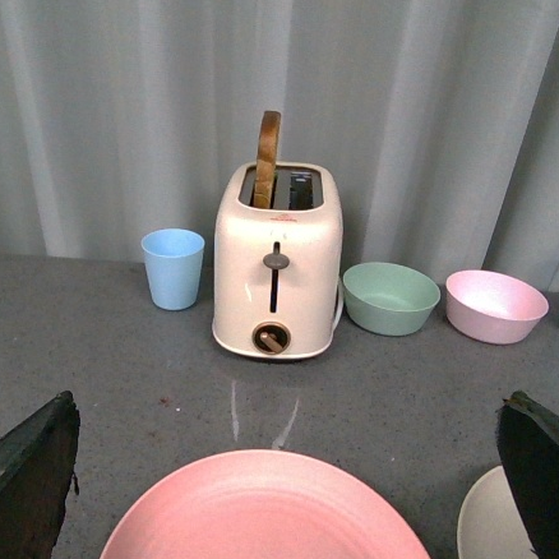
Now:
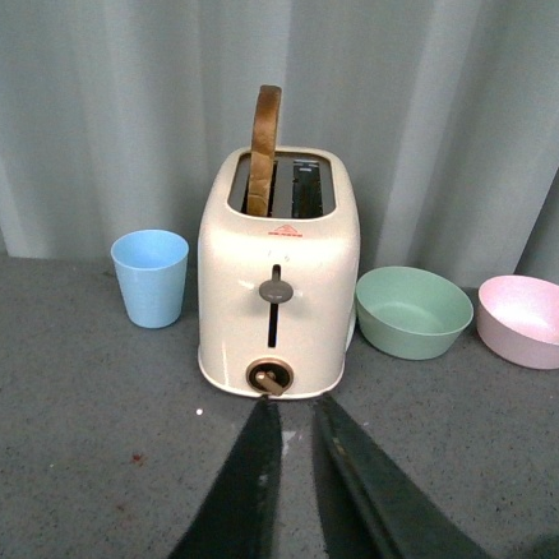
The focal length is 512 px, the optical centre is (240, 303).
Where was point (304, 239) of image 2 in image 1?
[298, 223]
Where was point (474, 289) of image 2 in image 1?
[443, 282]
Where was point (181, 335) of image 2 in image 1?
[198, 315]
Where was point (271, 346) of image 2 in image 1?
[272, 311]
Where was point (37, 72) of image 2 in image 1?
[83, 100]
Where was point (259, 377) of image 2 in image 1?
[263, 336]
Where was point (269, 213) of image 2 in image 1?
[271, 207]
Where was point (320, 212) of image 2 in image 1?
[312, 207]
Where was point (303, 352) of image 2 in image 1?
[298, 317]
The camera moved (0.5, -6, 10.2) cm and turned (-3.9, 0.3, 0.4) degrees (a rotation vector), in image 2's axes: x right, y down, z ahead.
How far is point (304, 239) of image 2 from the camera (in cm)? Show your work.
Match in image 1: (298, 223)
Lens distortion: small
Corrected for the turn = (298, 223) rotated by (3.9, -0.3, -0.4) degrees = (295, 187)
Parallax in y = 187 - 239 = -52 px
Pixels from centre = 187 - 303 = -116 px
Depth = (focal length · move down - pixels from centre · move ahead) / parallax = (512 · (-6) - (-116) · 10.2) / (-52) = (-3072 - (-1183.2)) / (-52) = -1888.8 / (-52) = 36.3 cm
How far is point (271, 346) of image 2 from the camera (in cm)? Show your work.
Match in image 1: (272, 311)
Lens distortion: small
Corrected for the turn = (272, 311) rotated by (3.9, -0.3, -0.4) degrees = (269, 276)
Parallax in y = 276 - 346 = -70 px
Pixels from centre = 276 - 303 = -27 px
Depth = (focal length · move down - pixels from centre · move ahead) / parallax = (512 · (-6) - (-27) · 10.2) / (-70) = (-3072 - (-275.4)) / (-70) = -2796.6 / (-70) = 40.0 cm
